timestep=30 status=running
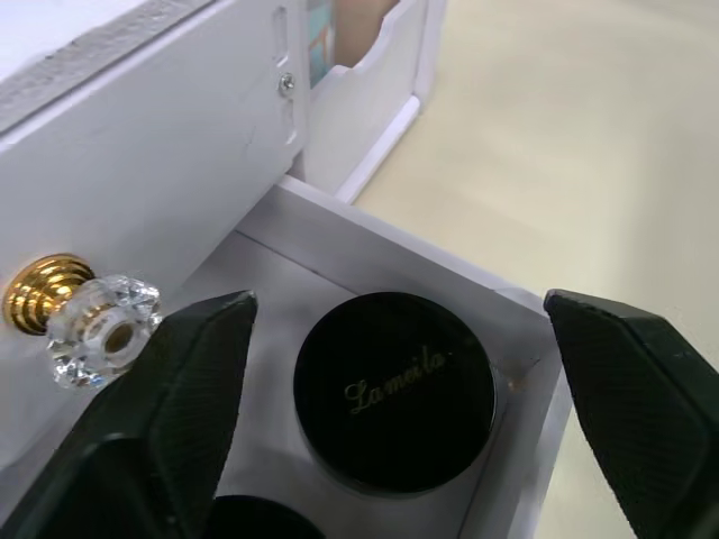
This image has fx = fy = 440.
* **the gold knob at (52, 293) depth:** 0.067 m
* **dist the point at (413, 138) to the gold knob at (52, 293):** 0.190 m
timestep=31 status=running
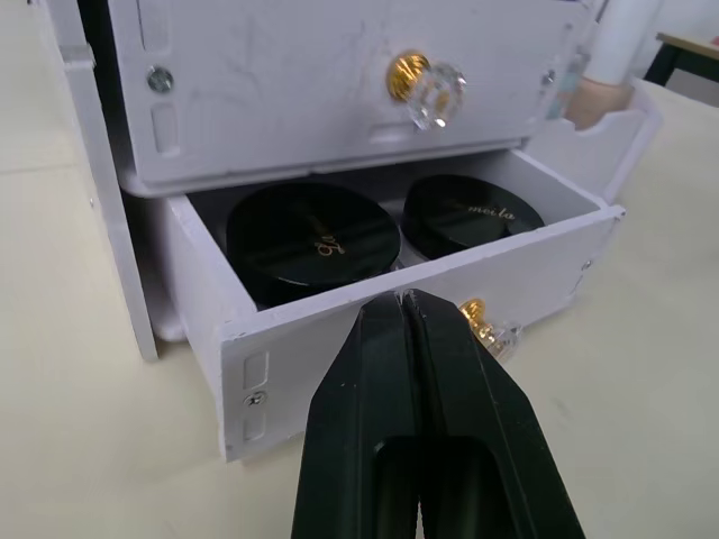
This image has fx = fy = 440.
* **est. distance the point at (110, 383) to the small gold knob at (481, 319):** 0.112 m
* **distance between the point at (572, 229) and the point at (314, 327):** 0.090 m
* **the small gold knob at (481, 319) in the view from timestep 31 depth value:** 0.133 m
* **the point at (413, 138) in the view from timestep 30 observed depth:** 0.228 m
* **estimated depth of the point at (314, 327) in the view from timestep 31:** 0.093 m
